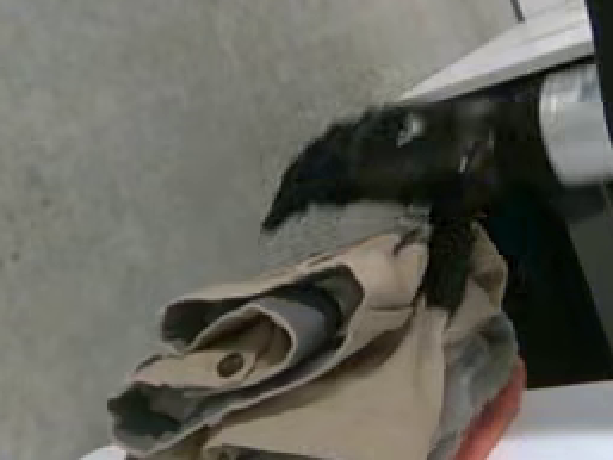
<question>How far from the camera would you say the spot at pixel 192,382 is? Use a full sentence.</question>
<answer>The spot at pixel 192,382 is at a depth of 59 centimeters.</answer>
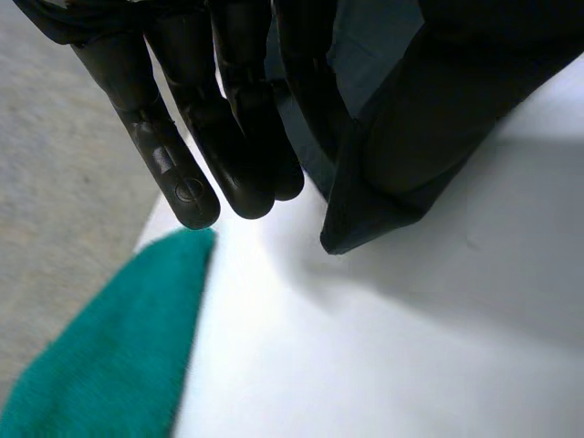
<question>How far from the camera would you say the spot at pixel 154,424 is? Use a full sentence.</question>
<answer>The spot at pixel 154,424 is at a depth of 21 centimeters.</answer>
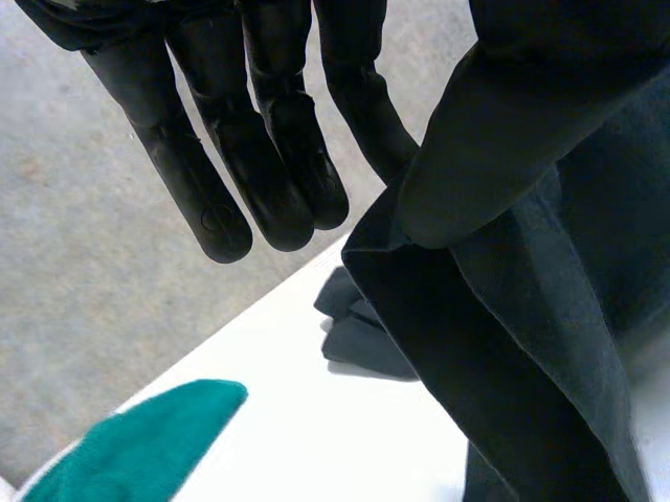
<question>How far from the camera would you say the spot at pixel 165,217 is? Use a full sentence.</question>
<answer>The spot at pixel 165,217 is at a depth of 74 centimeters.</answer>
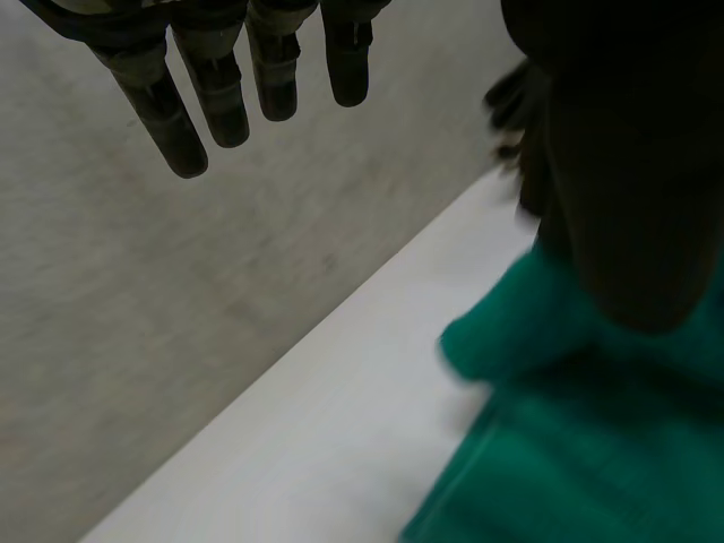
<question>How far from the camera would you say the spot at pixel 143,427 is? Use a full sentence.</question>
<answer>The spot at pixel 143,427 is at a depth of 64 centimeters.</answer>
